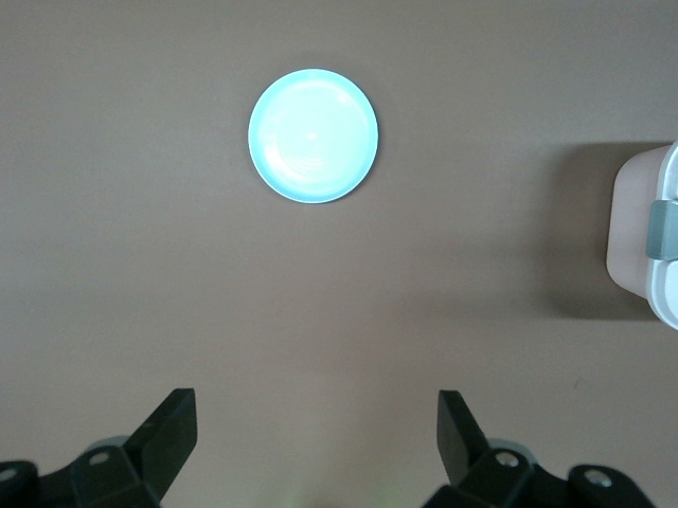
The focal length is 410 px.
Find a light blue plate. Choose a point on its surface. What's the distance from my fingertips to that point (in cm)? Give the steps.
Where the fingertips would meet: at (316, 413), depth ≈ 16.4 cm
Light blue plate: at (314, 134), depth ≈ 59.1 cm
Ahead = object depth − fingertip depth = 59.1 − 16.4 = 42.7 cm
Right of the fingertips ≈ -3.0 cm
Down from the fingertips ≈ -24.1 cm
Distance = √(ahead² + right² + down²) = √(42.7² + (-3.0)² + (-24.1)²) = 49.1 cm
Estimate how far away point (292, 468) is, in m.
0.682
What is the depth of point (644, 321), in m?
0.611
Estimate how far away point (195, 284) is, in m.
0.643
